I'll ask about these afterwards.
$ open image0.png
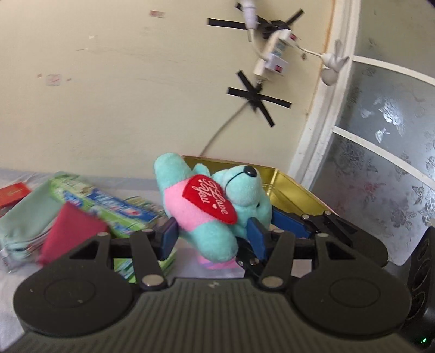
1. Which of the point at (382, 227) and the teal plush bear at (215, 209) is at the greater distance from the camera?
point at (382, 227)
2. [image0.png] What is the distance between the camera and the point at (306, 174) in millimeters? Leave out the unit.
694
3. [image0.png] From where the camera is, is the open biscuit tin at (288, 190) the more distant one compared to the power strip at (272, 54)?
Yes.
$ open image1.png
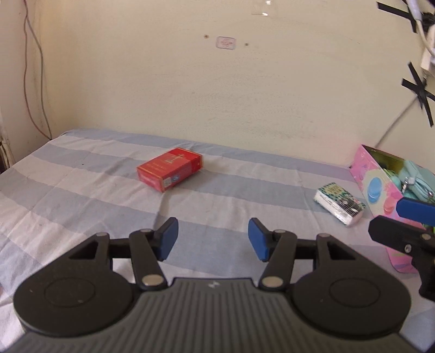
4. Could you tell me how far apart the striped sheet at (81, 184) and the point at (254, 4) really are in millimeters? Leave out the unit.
436
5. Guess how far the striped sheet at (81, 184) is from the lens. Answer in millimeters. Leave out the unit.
270
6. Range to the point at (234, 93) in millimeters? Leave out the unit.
377
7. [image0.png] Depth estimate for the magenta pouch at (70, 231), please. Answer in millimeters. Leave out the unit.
180
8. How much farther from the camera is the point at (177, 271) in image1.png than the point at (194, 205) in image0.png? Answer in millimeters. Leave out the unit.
32
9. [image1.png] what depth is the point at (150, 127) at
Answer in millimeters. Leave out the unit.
446
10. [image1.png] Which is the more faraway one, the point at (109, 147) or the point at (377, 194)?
point at (109, 147)
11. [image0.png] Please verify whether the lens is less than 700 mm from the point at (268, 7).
Yes.
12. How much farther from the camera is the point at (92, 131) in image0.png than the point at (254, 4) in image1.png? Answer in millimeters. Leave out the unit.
114
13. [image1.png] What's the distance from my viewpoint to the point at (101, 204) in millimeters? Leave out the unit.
243
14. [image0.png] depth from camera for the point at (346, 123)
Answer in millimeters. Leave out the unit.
558
